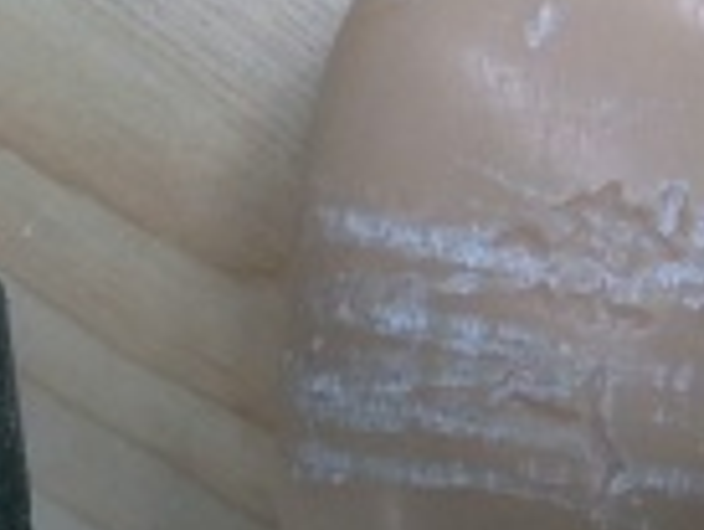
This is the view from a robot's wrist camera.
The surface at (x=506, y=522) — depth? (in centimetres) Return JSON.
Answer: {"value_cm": 10.9}
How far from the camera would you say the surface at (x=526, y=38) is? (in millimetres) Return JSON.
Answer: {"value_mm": 109}
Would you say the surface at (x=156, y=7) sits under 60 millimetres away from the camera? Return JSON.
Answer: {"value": false}
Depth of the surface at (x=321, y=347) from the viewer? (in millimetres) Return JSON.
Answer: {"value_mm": 113}
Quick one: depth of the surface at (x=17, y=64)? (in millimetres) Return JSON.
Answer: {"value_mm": 134}
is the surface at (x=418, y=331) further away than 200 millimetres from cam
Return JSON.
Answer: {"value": false}
